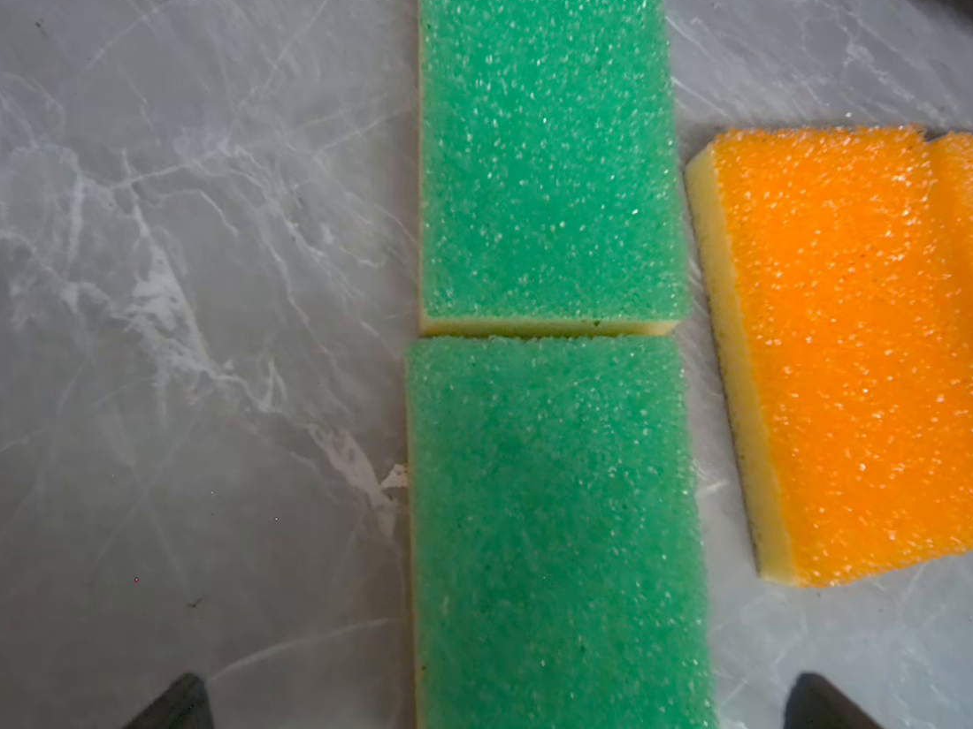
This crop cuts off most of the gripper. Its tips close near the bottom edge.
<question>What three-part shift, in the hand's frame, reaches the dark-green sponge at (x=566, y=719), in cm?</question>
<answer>Right: 1.5 cm, down: 3.4 cm and forward: 2.3 cm.</answer>
